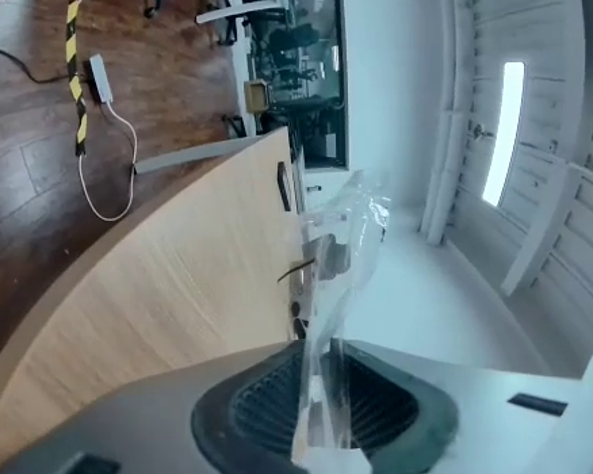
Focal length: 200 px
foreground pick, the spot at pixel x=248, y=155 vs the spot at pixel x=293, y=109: the spot at pixel x=248, y=155
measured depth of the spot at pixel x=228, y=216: 0.21 m
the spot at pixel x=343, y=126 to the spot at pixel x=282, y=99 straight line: 0.90 m
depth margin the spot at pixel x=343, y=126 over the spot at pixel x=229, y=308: 2.34 m
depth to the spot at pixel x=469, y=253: 2.03 m
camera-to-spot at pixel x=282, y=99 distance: 2.47 m
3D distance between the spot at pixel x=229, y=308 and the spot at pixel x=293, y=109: 2.73 m
